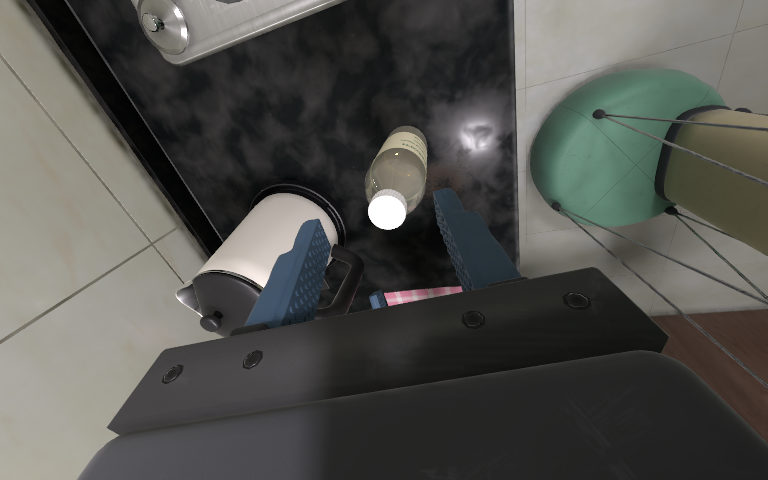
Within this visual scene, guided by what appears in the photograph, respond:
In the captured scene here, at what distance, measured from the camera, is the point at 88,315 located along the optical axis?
36.1 centimetres

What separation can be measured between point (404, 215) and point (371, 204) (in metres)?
0.029

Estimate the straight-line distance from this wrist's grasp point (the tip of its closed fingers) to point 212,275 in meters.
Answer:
0.247

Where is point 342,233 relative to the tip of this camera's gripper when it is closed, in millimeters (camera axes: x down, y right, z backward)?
(-1, -71, -338)

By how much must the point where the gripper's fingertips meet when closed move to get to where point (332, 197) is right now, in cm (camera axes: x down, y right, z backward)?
(-6.3, -8.6, -32.4)

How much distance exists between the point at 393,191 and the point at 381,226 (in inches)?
1.23

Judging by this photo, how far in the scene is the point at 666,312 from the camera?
4.771 feet

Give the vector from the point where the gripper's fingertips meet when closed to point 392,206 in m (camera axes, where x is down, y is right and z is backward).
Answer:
(-0.016, 0.010, -0.073)

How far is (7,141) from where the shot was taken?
12.43 inches

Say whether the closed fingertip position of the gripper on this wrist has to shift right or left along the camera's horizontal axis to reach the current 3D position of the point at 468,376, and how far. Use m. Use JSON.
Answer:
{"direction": "right", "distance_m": 0.018}

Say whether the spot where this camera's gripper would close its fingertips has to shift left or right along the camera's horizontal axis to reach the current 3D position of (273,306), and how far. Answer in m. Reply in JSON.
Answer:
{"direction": "left", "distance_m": 0.036}

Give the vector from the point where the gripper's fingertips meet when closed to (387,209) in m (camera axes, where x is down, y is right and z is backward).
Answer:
(-0.014, 0.006, -0.075)

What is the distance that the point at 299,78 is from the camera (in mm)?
385

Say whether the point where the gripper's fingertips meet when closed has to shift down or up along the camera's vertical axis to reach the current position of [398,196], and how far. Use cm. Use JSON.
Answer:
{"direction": "up", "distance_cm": 2.5}

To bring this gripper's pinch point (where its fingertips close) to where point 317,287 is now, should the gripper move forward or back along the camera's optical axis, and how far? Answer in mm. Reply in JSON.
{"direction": "back", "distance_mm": 27}

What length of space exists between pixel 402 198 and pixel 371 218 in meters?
0.031

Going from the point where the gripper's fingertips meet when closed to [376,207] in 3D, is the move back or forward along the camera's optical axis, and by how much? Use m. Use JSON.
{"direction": "forward", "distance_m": 0.076}

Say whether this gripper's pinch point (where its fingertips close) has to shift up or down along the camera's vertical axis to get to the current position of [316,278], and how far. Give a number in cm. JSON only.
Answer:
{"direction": "down", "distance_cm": 2.9}

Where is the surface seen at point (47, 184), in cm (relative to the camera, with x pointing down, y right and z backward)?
(-6.9, -41.6, -34.2)

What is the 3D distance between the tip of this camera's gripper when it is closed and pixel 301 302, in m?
0.064
